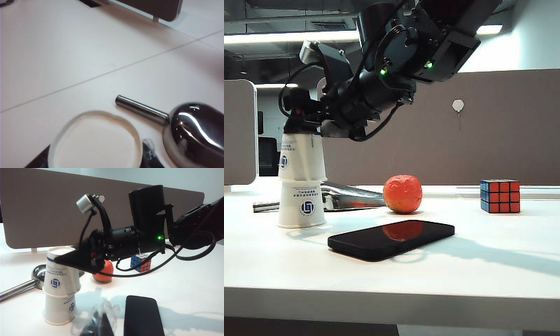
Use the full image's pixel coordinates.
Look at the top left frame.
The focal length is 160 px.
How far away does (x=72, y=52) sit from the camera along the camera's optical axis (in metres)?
0.48

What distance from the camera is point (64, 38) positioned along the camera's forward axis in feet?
1.82

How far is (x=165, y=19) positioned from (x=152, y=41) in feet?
0.40

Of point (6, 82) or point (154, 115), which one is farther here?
point (6, 82)

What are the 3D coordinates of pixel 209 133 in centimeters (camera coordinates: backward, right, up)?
(-22.0, 13.2, -6.9)

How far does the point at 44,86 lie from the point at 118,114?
0.618 ft

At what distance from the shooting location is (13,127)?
286 millimetres

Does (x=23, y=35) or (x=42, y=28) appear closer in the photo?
(x=23, y=35)

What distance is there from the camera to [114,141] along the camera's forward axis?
0.297 ft

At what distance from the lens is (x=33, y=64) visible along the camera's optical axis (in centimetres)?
43.7

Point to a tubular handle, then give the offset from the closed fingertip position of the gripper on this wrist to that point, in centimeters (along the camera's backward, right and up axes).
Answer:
[142,110], offset (-19.1, 6.1, -1.1)

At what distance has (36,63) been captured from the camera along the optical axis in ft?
1.45

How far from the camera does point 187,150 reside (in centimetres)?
21.8

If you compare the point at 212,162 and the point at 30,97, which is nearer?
the point at 212,162

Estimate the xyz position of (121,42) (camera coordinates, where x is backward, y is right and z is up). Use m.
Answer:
(-0.522, 0.025, 0.133)

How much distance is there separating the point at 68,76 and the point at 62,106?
96mm

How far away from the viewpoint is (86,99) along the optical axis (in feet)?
1.09

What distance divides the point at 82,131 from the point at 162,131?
212 mm
